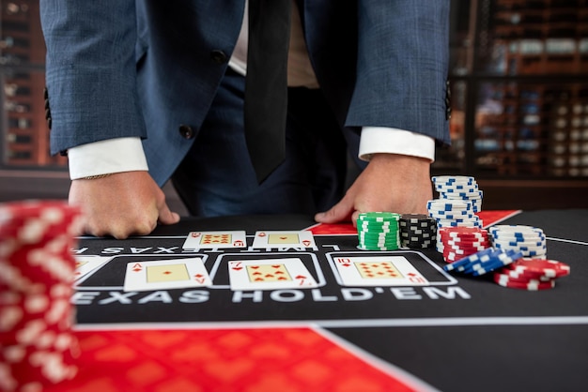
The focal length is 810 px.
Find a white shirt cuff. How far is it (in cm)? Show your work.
Pixel: (106, 158)
Edges: (69, 162), (144, 152)
Span in the image = sqrt((144 - 69)^2 + (162 - 152)^2) = 76 px
Actual span: about 7.0 cm
Distance = focal length * actual span / span in the image = 810 * 7.0 / 76 = 74.6 cm
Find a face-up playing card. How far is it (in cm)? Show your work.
Pixel: (379, 271)
Edges: (336, 266), (427, 280)
Span in the image = sqrt((427 - 336)^2 + (280 - 266)^2) = 92 px
Actual span: about 6.7 cm
Distance = focal length * actual span / span in the image = 810 * 6.7 / 92 = 59.0 cm
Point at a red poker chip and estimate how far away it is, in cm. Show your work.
Pixel: (541, 267)
Edges: (508, 265), (569, 270)
Span in the image = sqrt((569 - 508)^2 + (270 - 265)^2) = 61 px
Actual span: about 4.2 cm
Distance = focal length * actual span / span in the image = 810 * 4.2 / 61 = 55.8 cm
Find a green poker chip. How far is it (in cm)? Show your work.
Pixel: (379, 231)
Edges: (357, 228), (399, 232)
Span in the image = sqrt((399 - 357)^2 + (232 - 228)^2) = 42 px
Actual span: about 3.5 cm
Distance = focal length * actual span / span in the image = 810 * 3.5 / 42 = 67.5 cm
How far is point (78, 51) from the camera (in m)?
0.76
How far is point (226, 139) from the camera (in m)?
1.04
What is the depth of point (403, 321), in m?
0.50
